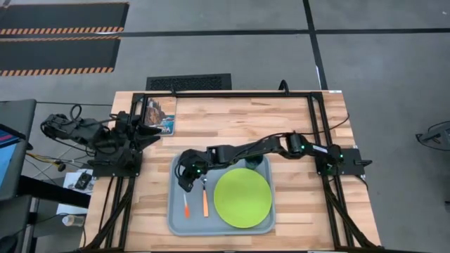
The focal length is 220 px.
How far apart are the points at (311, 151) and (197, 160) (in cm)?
40.2
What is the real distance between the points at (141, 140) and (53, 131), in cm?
37.8
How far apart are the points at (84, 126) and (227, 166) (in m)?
0.45
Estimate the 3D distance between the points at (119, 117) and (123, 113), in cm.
2.4
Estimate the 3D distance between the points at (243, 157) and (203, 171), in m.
0.17
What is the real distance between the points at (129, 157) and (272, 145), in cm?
43.6
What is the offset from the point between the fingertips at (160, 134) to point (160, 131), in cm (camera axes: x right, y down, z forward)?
-0.4, -1.1, 1.3
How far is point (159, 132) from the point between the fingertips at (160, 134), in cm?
1.9
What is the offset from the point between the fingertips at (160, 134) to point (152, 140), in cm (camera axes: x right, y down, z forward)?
-1.9, 1.7, -2.6
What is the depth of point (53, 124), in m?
0.76
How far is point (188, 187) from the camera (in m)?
0.81
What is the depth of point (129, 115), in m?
0.68
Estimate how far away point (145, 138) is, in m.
0.69
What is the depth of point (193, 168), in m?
0.85
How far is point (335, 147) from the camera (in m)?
0.91
